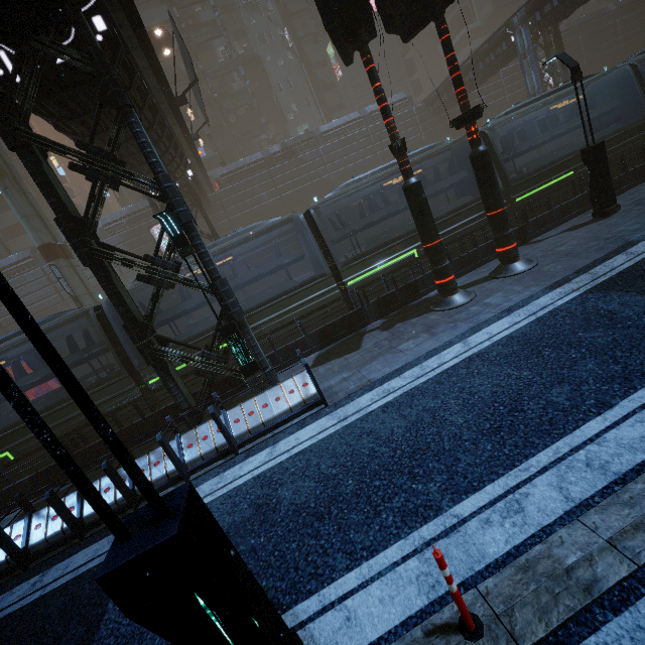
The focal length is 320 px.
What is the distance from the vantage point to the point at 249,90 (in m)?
41.7

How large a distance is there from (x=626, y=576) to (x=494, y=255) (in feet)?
38.1

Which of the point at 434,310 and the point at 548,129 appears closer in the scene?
the point at 434,310

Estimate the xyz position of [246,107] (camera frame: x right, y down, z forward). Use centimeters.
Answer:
(-1069, -3023, 4531)

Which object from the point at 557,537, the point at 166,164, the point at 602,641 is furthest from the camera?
the point at 166,164

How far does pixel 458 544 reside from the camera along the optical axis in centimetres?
357

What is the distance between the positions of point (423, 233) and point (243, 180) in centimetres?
2915

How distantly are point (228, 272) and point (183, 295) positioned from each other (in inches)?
931

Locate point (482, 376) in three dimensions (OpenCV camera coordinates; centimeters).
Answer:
(304, 103, 614)

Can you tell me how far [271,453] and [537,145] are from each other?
17.4m

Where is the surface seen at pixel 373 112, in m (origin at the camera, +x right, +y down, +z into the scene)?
(5.67, -23.42, 35.94)

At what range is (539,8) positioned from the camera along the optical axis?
2277 cm

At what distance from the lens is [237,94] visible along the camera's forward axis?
44.1 meters

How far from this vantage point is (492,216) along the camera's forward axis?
10117 mm

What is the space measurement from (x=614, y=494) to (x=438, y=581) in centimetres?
203

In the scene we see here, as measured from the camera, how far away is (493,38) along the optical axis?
26297 mm

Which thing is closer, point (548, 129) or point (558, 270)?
point (558, 270)

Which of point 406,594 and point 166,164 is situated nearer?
point 406,594

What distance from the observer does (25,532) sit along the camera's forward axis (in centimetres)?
707

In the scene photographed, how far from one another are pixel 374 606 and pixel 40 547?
7790mm

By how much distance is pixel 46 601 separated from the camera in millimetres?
5605

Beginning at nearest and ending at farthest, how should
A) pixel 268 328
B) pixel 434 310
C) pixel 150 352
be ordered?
pixel 150 352, pixel 434 310, pixel 268 328

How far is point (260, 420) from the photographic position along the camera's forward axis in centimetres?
767
